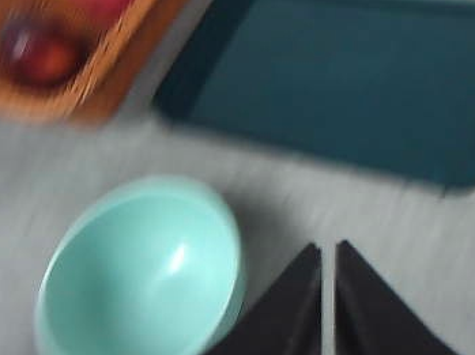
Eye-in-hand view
- Question for the scene: gripper goes 20 cm ahead in its facing direction — is the dark tray at [350, 78] still beyond it? Yes or no?
- yes
- Could you work out how far sideways the hand must move to line up with the dark tray at [350, 78] in centimetres? No need to be exact.
- 2 cm to the right
